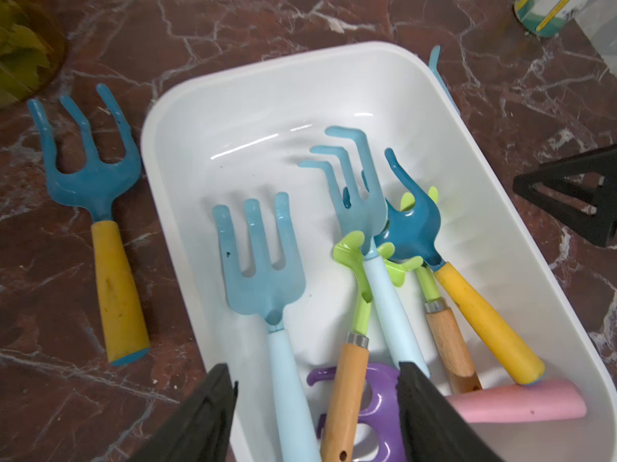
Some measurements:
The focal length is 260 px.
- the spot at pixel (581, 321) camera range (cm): 27
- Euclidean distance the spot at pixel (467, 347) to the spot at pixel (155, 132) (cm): 31
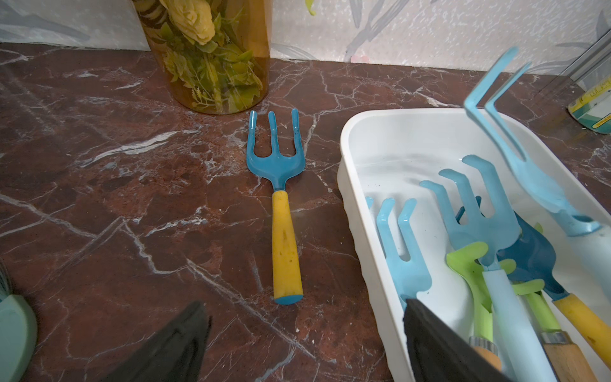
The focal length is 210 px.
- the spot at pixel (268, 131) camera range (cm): 29
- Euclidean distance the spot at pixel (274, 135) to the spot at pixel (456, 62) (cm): 48
